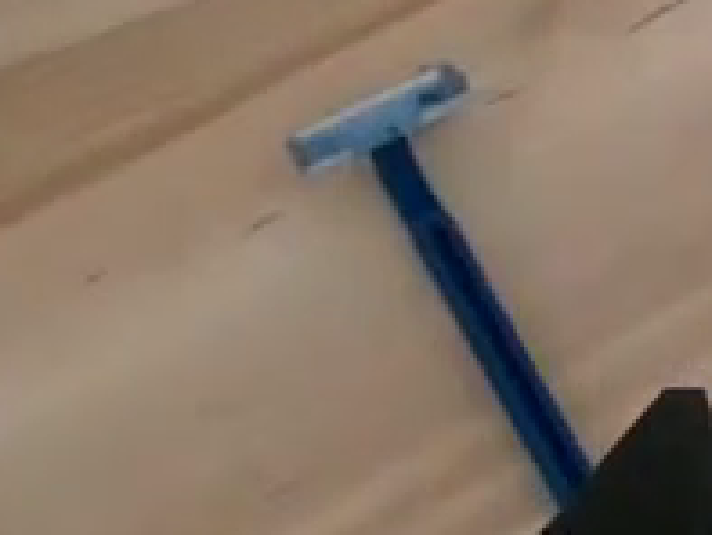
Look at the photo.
What's the distance from my viewpoint to the slim blue razor @ [439, 276]?
0.262 meters.
Point [247, 81] — depth?
0.276 meters.
Tell me the distance between the camera and point [366, 468].
0.260 meters.
Distance from point [366, 468] to the slim blue razor @ [439, 276]?
0.044 meters.
